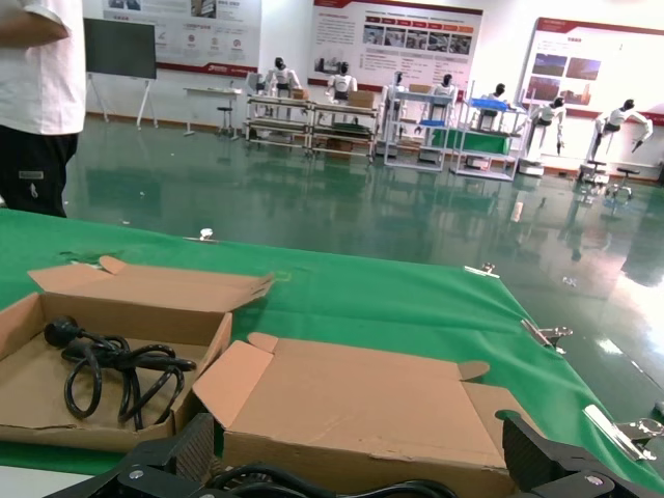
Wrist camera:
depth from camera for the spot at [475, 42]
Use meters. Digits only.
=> 6.033
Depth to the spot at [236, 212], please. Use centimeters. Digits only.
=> 365.6
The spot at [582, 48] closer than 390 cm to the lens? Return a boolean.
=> false
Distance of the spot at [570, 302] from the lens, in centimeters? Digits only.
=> 275.3
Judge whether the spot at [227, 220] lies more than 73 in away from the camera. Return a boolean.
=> true
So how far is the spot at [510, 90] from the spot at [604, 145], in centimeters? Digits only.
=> 162.4
